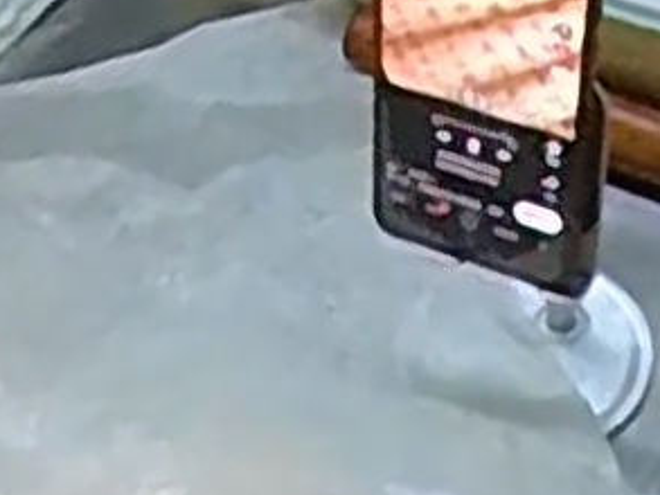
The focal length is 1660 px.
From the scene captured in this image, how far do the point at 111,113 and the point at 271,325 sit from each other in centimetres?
13.6

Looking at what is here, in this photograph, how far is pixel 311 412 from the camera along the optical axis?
605 millimetres

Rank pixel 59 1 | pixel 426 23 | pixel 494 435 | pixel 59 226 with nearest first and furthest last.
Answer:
pixel 426 23 → pixel 494 435 → pixel 59 226 → pixel 59 1

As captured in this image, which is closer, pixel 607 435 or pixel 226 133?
pixel 607 435

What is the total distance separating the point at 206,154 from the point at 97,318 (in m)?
0.106

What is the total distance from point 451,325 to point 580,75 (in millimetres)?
166

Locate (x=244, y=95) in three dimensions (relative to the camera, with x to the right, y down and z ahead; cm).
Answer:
(-3.7, -6.6, 73.4)

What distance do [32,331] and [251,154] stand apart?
139 millimetres

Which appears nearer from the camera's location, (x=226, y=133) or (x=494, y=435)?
(x=494, y=435)

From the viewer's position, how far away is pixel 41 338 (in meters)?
0.627

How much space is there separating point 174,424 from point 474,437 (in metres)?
0.106

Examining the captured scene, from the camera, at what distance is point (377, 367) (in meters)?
0.642

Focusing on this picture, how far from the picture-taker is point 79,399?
602 millimetres

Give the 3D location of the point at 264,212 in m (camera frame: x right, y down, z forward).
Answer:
(-0.027, -0.015, 0.701)

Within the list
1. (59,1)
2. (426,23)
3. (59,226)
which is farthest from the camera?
(59,1)

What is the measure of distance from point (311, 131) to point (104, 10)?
0.469 ft

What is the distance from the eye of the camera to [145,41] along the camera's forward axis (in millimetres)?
785

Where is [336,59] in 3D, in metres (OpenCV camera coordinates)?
(0.003, -0.084, 0.745)

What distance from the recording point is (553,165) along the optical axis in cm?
53.0

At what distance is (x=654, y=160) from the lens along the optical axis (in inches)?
26.33

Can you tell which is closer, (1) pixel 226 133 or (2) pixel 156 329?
(2) pixel 156 329

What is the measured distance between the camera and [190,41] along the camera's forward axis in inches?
30.41

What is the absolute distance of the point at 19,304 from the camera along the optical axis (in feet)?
2.096
